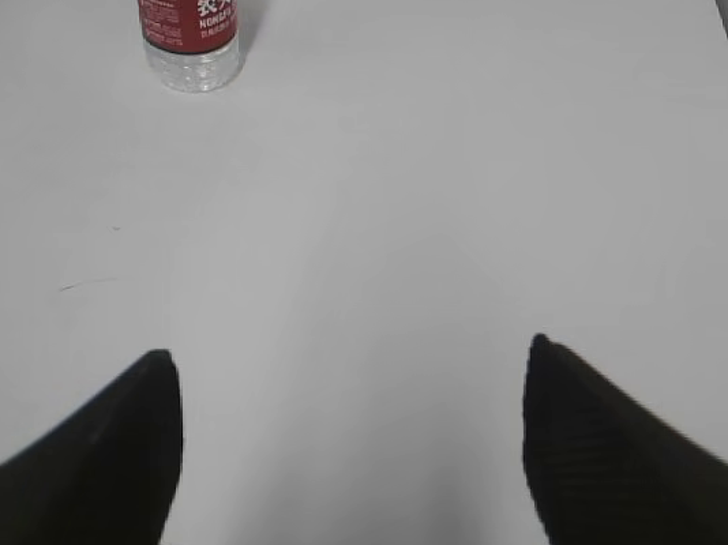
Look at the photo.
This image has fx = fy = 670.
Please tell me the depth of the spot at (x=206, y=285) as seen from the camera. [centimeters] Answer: 38.1
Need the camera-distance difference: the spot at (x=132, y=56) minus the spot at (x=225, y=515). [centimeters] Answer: 16.1
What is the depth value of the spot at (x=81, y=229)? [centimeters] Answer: 39.3
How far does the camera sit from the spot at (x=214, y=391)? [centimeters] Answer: 34.8
